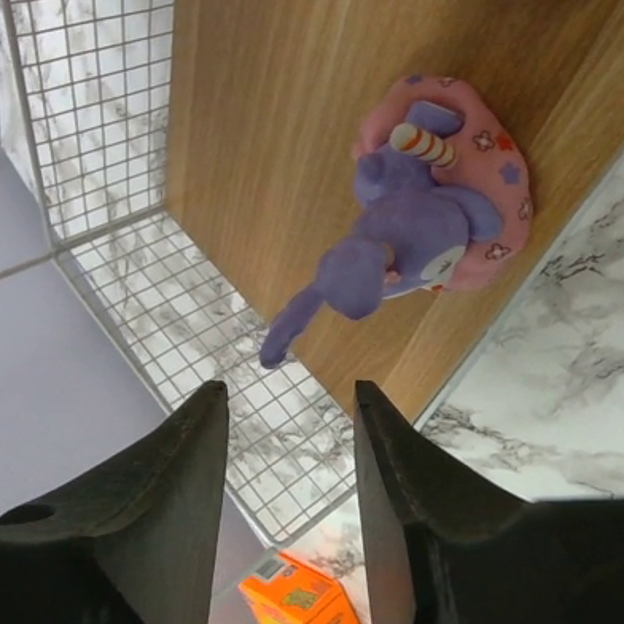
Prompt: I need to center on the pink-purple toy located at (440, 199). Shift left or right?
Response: right

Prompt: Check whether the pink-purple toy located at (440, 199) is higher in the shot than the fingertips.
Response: yes

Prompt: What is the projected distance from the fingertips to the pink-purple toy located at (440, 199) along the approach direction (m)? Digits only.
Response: 0.045

